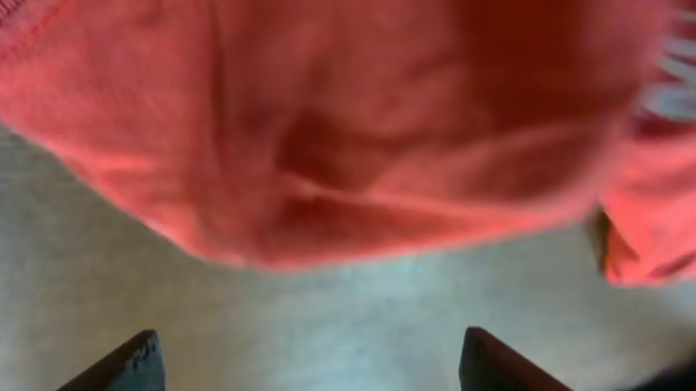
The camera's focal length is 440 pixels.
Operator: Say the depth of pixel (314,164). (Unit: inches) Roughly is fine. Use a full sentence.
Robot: Pixel (314,164) sits 5 inches from the camera.
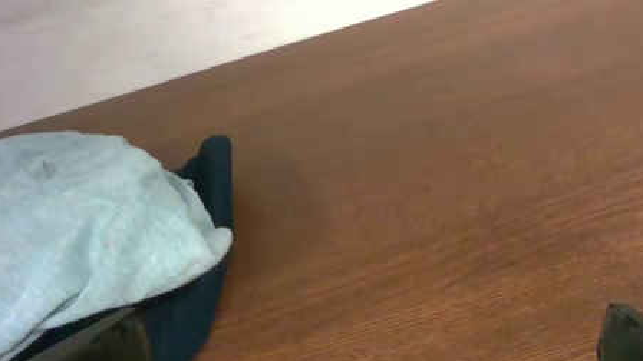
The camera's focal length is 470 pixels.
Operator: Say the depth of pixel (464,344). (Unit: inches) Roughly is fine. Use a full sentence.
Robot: Pixel (464,344) sits 10 inches from the camera.
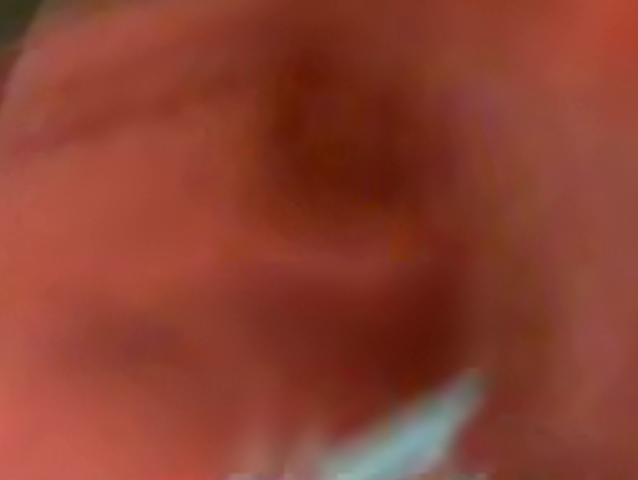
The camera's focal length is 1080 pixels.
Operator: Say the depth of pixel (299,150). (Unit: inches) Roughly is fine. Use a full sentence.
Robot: Pixel (299,150) sits 6 inches from the camera.
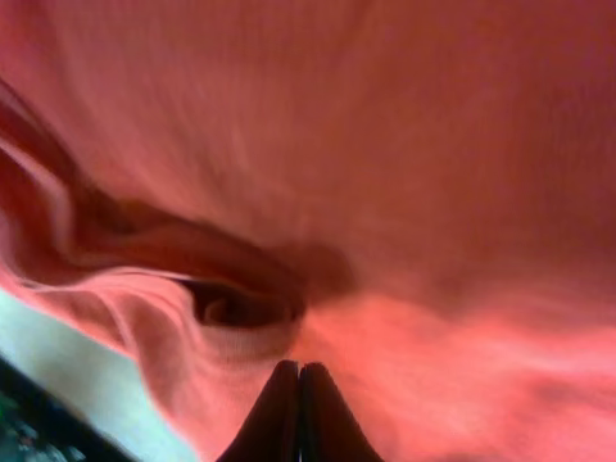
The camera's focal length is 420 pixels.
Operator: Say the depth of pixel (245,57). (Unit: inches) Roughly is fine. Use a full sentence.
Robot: Pixel (245,57) sits 4 inches from the camera.
